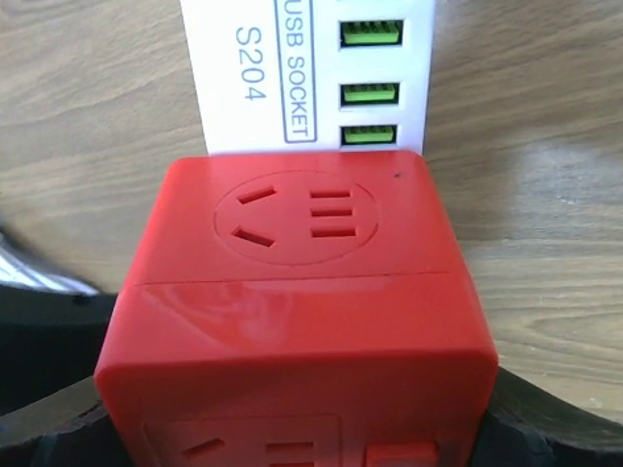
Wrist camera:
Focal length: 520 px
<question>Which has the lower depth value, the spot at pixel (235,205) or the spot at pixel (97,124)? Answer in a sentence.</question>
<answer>The spot at pixel (235,205) is nearer the lens.</answer>
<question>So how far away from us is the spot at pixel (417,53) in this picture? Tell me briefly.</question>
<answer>About 4 inches.</answer>
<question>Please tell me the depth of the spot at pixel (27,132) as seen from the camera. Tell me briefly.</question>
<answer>Close to 14 inches.</answer>
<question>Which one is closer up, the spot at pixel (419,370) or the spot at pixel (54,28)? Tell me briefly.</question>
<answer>The spot at pixel (419,370), it seems.</answer>
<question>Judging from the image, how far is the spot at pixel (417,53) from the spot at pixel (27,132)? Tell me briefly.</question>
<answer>About 13 inches.</answer>
